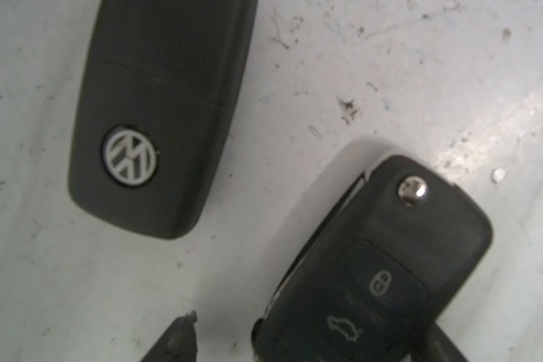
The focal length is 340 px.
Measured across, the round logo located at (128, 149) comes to 13 millimetres.
